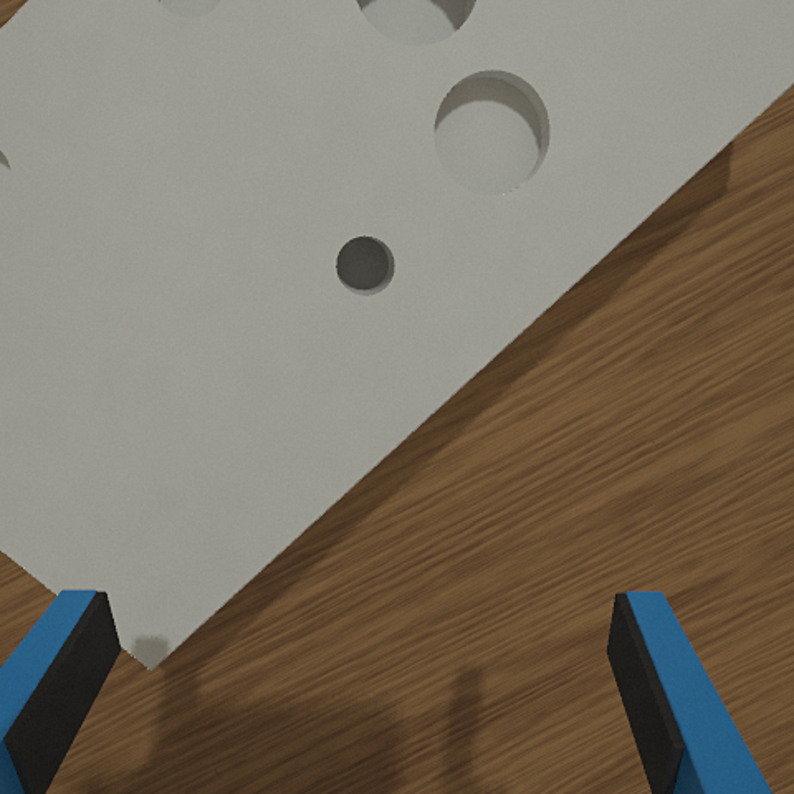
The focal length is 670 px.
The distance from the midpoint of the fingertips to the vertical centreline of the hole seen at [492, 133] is 0.09 m.
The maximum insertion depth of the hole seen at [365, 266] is 0.02 m.
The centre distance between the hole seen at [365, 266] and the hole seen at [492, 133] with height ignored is 0.04 m.
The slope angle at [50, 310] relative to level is 0°.
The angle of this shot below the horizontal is 76°.
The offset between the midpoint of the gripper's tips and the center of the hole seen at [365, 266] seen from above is 0.05 m.
